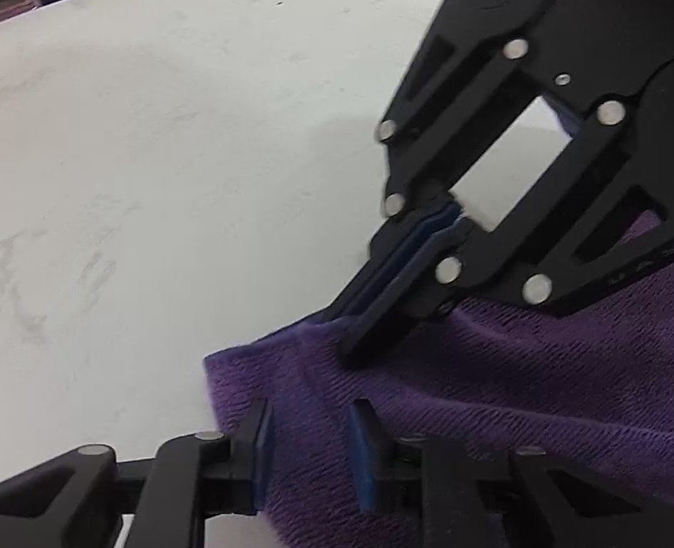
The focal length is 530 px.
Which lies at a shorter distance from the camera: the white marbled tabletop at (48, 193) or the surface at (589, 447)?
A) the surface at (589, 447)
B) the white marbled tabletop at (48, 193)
A
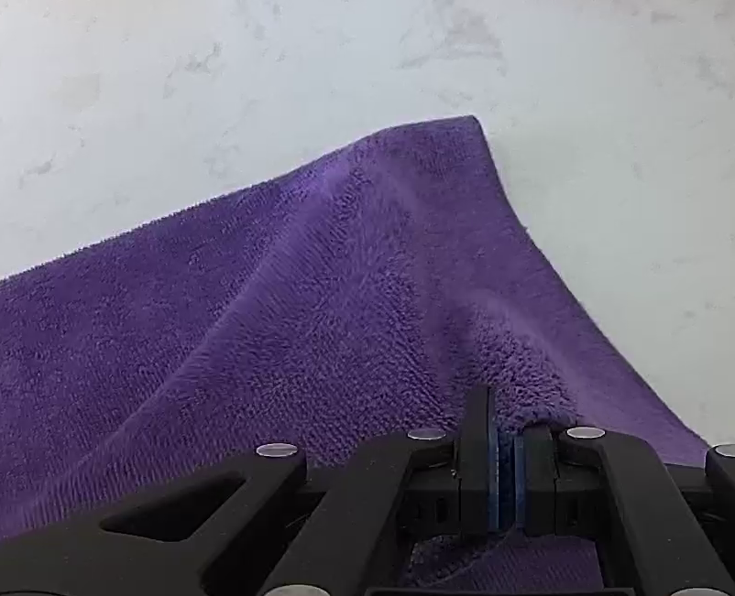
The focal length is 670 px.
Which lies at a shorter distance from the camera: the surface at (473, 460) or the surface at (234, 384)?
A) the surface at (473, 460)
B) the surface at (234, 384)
A
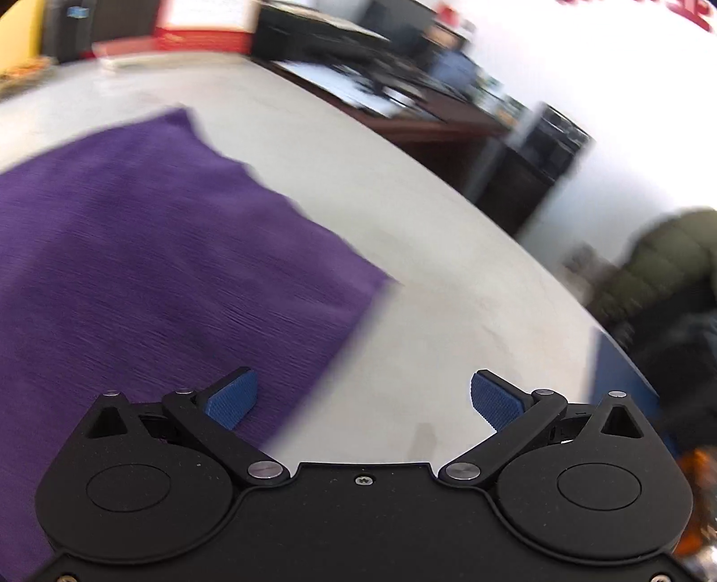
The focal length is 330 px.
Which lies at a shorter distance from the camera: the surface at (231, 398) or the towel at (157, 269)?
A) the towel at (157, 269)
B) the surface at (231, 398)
B
